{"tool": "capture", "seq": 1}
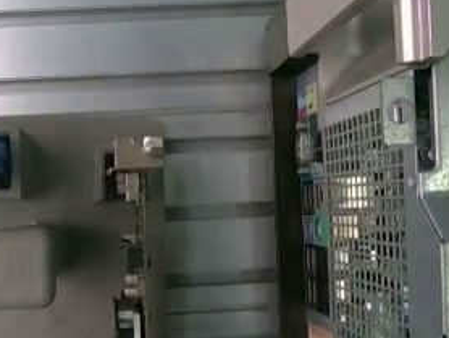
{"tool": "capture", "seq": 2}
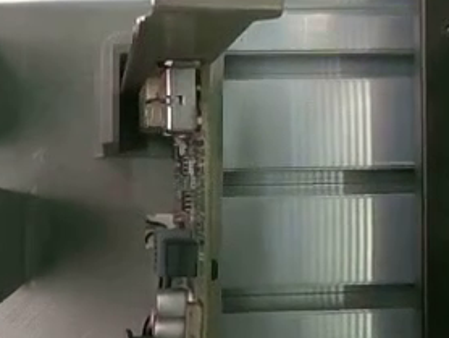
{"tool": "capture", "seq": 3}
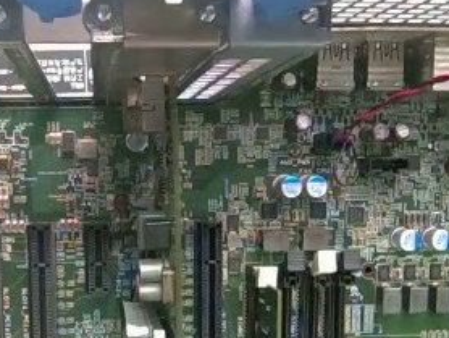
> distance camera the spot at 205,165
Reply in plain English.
From the lens, the spot at 205,165 is about 9.3 inches away.
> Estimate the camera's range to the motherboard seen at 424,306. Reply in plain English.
In this image, the depth of the motherboard seen at 424,306 is roughly 9.7 inches.
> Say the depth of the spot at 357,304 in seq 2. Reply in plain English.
The distance from the camera to the spot at 357,304 in seq 2 is 8.7 inches.
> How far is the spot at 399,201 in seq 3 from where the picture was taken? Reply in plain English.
The spot at 399,201 in seq 3 sits 9.9 inches from the camera.
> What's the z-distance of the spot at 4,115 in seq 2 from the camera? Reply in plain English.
The scene depth at the spot at 4,115 in seq 2 is 7.9 inches.
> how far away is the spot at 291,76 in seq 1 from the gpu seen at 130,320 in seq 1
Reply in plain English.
Taking depth into account, the gpu seen at 130,320 in seq 1 and the spot at 291,76 in seq 1 are 6.6 inches apart.
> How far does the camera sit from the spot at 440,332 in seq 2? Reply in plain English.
Seen from the camera, the spot at 440,332 in seq 2 lies at a depth of 8.2 inches.
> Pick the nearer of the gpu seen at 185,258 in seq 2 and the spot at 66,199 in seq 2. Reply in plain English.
Looking at the gpu seen at 185,258 in seq 2 and the spot at 66,199 in seq 2, the camera sits closer to the gpu seen at 185,258 in seq 2.
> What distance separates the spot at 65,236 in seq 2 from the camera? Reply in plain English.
The estimated depth of the spot at 65,236 in seq 2 from the camera is 8.0 inches.
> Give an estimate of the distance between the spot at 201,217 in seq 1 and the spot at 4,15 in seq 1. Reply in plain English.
The real-world distance between the spot at 201,217 in seq 1 and the spot at 4,15 in seq 1 is approximately 6.5 inches.
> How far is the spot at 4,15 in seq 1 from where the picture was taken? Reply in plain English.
From where the picture was taken, the spot at 4,15 in seq 1 is about 14.4 inches away.
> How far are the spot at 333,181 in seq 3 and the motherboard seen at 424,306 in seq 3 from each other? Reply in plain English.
The motherboard seen at 424,306 in seq 3 lies at a distance from the spot at 333,181 in seq 3 of about 2.3 inches.
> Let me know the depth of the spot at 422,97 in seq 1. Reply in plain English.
Along the camera's viewing axis, the spot at 422,97 in seq 1 is 9.6 inches out.
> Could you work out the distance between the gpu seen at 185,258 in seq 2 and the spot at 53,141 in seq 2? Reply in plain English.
The estimated distance from the spot at 53,141 in seq 2 to the gpu seen at 185,258 in seq 2 is 3.5 inches.
